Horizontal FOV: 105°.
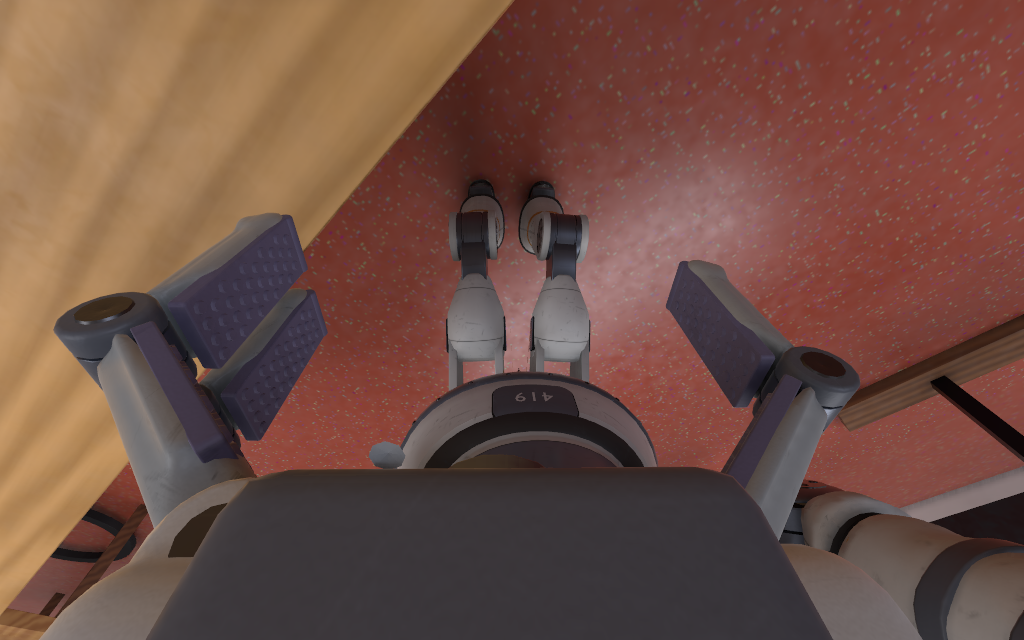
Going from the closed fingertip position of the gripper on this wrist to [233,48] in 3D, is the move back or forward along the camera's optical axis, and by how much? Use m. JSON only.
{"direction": "forward", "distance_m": 0.124}

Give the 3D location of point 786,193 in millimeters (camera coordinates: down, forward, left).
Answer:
(-363, 1124, -787)

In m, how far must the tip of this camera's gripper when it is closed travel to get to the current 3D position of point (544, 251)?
0.62

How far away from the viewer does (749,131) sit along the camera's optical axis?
3.356ft

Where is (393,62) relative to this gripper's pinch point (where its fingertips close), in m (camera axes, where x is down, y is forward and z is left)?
(-0.160, 0.131, 0.074)

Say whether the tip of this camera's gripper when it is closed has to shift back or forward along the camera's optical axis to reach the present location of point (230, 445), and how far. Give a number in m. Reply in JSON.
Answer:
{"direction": "back", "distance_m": 0.077}

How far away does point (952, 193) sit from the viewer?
113.9 centimetres

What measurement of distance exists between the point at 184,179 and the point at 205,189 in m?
0.01

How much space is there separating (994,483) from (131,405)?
3.35m

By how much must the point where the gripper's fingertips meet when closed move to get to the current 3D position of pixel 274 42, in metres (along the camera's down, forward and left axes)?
(-0.167, 0.123, 0.149)

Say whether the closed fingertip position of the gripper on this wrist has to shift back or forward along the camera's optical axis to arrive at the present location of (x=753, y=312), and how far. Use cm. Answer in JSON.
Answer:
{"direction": "back", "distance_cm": 2.7}

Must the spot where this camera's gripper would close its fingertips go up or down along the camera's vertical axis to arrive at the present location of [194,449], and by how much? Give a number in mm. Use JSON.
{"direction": "down", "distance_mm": 30}

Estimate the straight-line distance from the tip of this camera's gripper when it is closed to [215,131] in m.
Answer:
0.29

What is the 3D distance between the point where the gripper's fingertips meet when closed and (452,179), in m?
1.02

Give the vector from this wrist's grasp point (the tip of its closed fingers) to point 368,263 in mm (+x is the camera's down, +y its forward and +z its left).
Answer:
(-162, 1083, 439)

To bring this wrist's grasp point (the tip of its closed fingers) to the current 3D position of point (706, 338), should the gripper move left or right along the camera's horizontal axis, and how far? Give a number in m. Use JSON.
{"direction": "right", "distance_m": 0.061}

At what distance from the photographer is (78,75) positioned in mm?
262

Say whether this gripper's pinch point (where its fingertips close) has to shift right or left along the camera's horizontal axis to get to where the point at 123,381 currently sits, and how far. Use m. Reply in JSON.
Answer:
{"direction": "left", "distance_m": 0.058}

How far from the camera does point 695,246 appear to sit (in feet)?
3.98

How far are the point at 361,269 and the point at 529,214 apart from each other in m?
0.58
